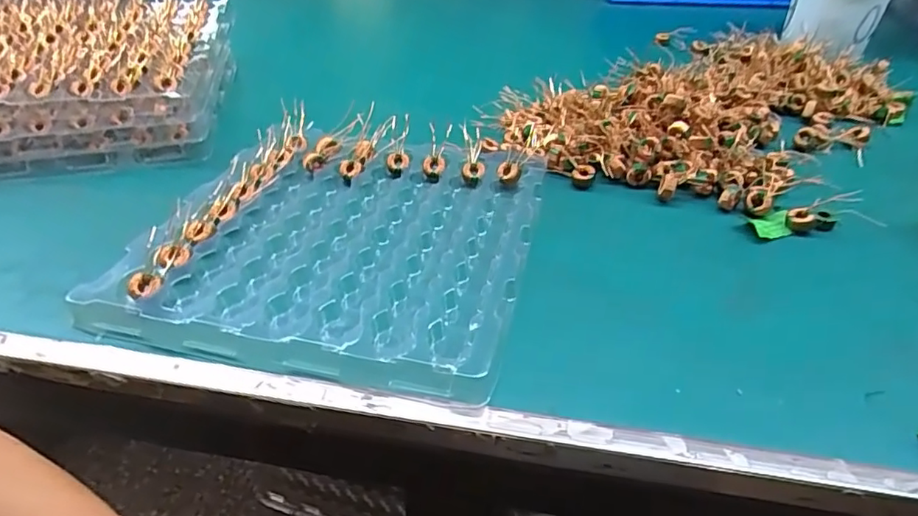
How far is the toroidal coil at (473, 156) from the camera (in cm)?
54.6
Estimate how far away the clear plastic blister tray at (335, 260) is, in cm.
45.2
